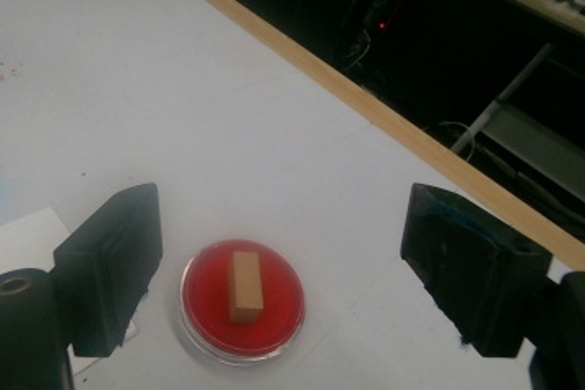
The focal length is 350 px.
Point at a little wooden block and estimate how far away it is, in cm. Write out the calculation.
Position in the image: (244, 285)
Opposite edges: (245, 251), (245, 322)
Apparent size = 322 − 251 = 71 px
Real size ≈ 4.0 cm
Distance from the camera = focal length × real size ÷ apparent size = 350 × 4.0 ÷ 71 = 19.7 cm
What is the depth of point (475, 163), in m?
1.629
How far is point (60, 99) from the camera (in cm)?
31.1
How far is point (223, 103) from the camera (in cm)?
36.9
